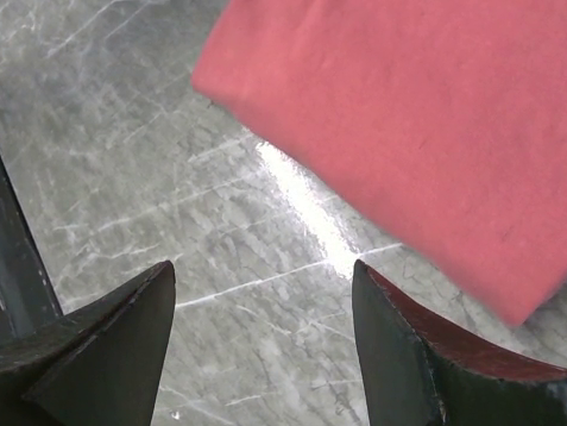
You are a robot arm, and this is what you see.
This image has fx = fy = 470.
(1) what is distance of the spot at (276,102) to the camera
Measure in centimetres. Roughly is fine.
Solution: Its depth is about 30cm.
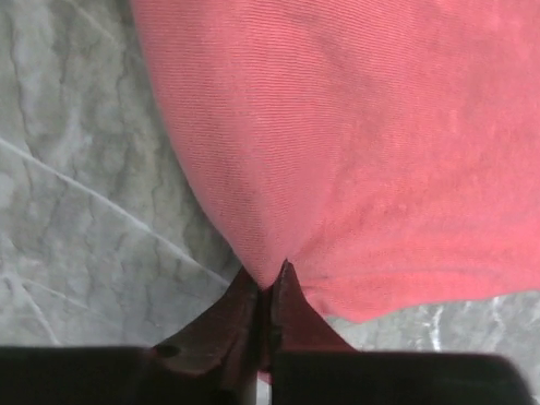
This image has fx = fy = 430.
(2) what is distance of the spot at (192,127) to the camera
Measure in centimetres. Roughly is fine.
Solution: Its depth is about 13cm.
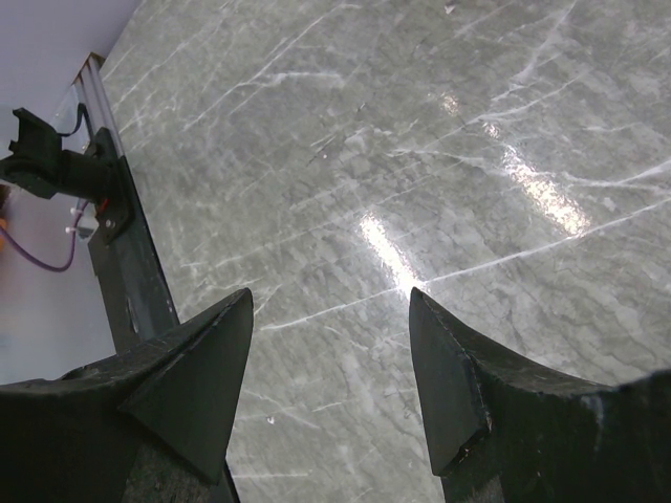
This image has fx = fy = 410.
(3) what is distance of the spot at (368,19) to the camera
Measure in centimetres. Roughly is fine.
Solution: Its depth is about 38cm.
